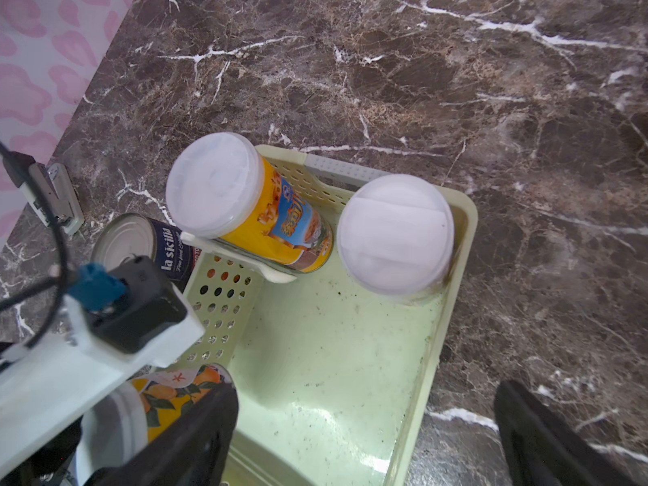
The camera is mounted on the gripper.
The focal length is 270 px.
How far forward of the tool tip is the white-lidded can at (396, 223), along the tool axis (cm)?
about 7.9 centimetres
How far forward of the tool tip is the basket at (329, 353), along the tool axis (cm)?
about 13.3 centimetres
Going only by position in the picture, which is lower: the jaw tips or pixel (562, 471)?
pixel (562, 471)
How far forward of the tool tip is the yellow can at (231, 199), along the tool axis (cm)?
about 9.5 centimetres
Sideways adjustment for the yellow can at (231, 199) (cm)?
left: 8.0 centimetres
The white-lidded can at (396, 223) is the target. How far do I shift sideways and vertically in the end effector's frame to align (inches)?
right: 0.7 inches and up: 1.1 inches
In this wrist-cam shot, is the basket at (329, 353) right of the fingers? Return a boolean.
false
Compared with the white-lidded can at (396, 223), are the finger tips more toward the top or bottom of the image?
bottom
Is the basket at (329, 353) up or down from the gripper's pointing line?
down
